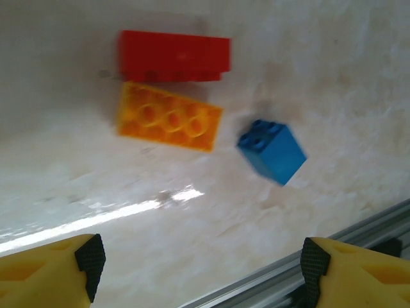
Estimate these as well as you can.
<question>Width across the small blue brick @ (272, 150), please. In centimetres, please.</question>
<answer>~4.8 centimetres</answer>
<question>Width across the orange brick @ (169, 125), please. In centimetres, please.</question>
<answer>~3.0 centimetres</answer>
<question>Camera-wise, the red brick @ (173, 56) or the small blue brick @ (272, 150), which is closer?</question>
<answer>the red brick</answer>
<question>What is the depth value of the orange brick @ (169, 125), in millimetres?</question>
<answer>~156 millimetres</answer>
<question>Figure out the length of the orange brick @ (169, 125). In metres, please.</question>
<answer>~0.064 metres</answer>
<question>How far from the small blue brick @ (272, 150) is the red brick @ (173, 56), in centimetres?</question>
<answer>~9.5 centimetres</answer>
